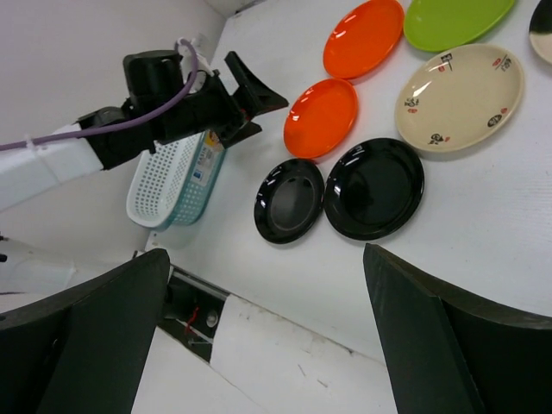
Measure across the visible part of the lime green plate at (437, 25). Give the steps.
True size ≈ 12.8 cm
Edge pixels: (404, 25), (493, 25)
Apparent size = 493 - 404 = 89 px
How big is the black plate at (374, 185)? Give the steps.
True size ≈ 14.6 cm
Edge pixels: (335, 228), (412, 150)
Apparent size = √((412 - 335)² + (228 - 150)²) = 110 px
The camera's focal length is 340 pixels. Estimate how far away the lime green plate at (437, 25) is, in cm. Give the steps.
Distance = focal length × true size / apparent size = 340 × 12.8 / 89 = 48.9 cm
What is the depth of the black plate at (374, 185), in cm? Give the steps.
Distance = focal length × true size / apparent size = 340 × 14.6 / 110 = 45.1 cm
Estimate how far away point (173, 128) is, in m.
0.471
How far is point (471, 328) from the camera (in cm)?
6.6
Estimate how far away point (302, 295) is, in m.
0.507
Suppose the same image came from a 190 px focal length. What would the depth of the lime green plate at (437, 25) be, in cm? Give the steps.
Distance = focal length × true size / apparent size = 190 × 12.8 / 89 = 27.3 cm
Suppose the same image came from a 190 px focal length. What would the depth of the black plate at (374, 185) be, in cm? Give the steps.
Distance = focal length × true size / apparent size = 190 × 14.6 / 110 = 25.2 cm
